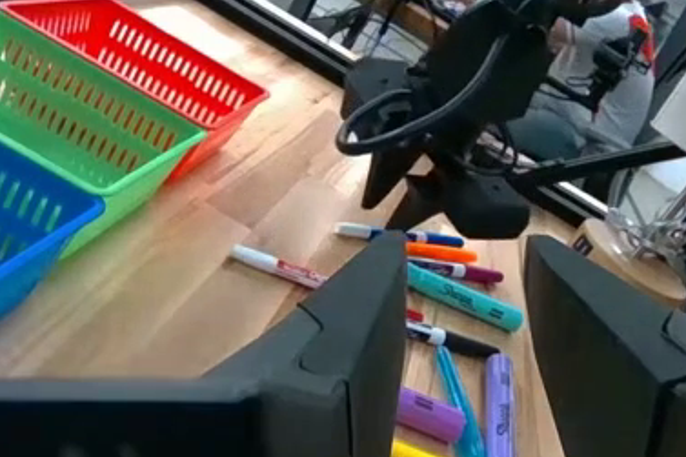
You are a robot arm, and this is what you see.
Relative to the blue marker at (468,446), the red basket at (84,20) is on the left in the image.
If the green basket at (37,95) were picked up and set down at the blue marker at (468,446), it would have traveled across the image to the right.
To get the teal marker at (432,284) to the position of the red basket at (84,20), move it in camera terms 26.4 centimetres left, 20.0 centimetres up and 0.3 centimetres back.
